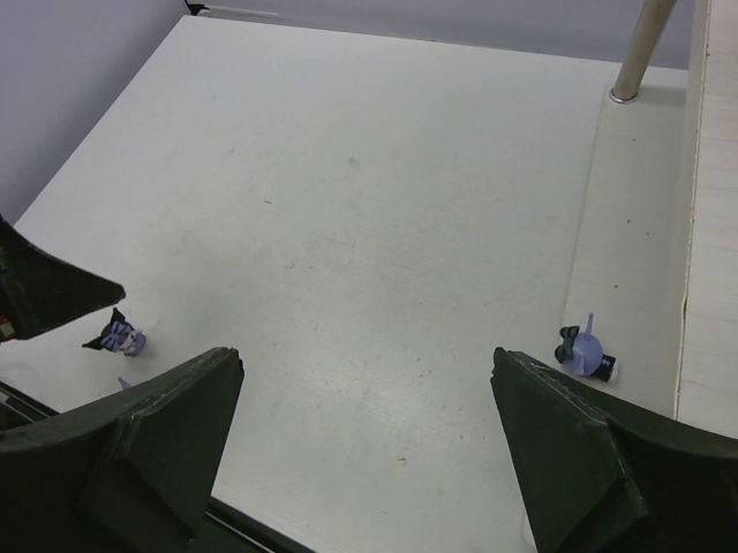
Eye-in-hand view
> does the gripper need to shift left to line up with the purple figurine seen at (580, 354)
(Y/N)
N
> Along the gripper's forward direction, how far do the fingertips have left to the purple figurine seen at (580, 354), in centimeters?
10.1 cm
